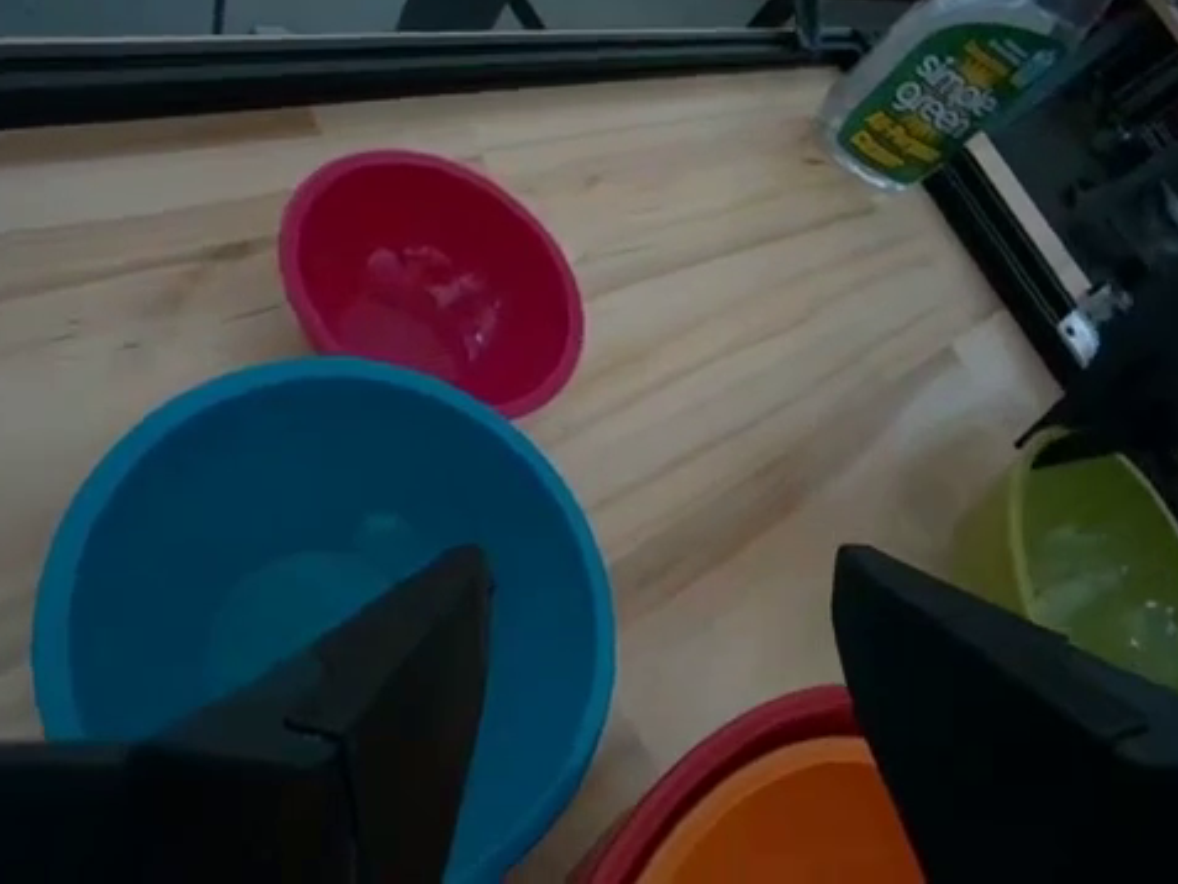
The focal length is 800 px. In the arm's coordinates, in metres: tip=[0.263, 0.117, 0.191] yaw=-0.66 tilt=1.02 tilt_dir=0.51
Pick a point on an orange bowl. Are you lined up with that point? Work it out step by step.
Orange bowl: at (798, 821)
Going straight down, the gripper lands at: (310, 786)
Error right in the picture ≈ 0.127 m
Error up in the picture ≈ -0.010 m
Picture right, in the arm's axes = (cos(yaw), sin(yaw)) = (cos(-0.66), sin(-0.66)) = (0.790, -0.613)
Picture up, in the arm's axes = (-sin(yaw), cos(yaw)) = (0.613, 0.790)
Move = error right × picture right + error up × picture up = 0.127 × (0.790, -0.613) + (-0.010) × (0.613, 0.790) = (0.094, -0.086) m
Target = tip + move = (0.263, 0.117) + (0.094, -0.086) = (0.357, 0.031) m
Length of the move = √(0.094² + (-0.086)²) = 0.127 m
Lined up (within 0.02 m)? 0.127 ≥ 0.02, so no
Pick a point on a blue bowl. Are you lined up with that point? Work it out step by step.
Blue bowl: at (282, 492)
Going straight down, the gripper lands at: (310, 786)
Error right in the picture ≈ -0.032 m
Error up in the picture ≈ 0.080 m
Picture right, in the arm's axes = (cos(yaw), sin(yaw)) = (cos(-0.66), sin(-0.66)) = (0.790, -0.613)
Picture up, in the arm's axes = (-sin(yaw), cos(yaw)) = (0.613, 0.790)
Move = error right × picture right + error up × picture up = -0.032 × (0.790, -0.613) + 0.080 × (0.613, 0.790) = (0.024, 0.083) m
Target = tip + move = (0.263, 0.117) + (0.024, 0.083) = (0.287, 0.200) m
Length of the move = √(0.024² + 0.083²) = 0.086 m
Lined up (within 0.02 m)? 0.086 ≥ 0.02, so no
